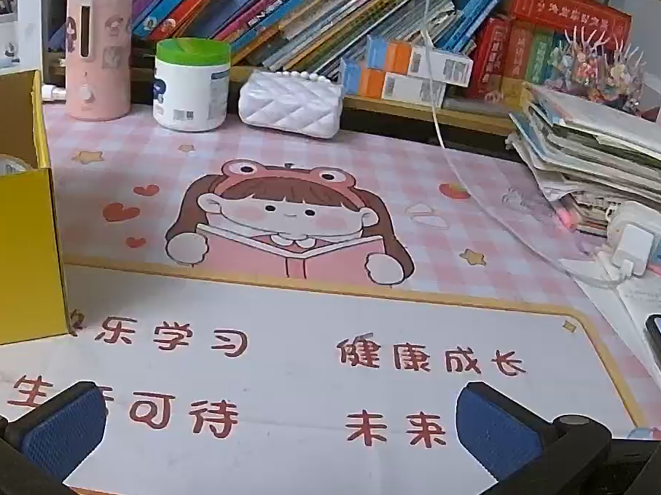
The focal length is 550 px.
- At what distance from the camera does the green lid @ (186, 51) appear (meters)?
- ~0.620 m
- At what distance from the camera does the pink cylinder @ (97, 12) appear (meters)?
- ~0.582 m
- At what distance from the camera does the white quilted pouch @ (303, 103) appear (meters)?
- ~0.649 m
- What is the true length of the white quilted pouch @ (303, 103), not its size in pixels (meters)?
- ~0.126 m
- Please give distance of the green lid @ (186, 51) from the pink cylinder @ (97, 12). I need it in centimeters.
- ~12.1 cm
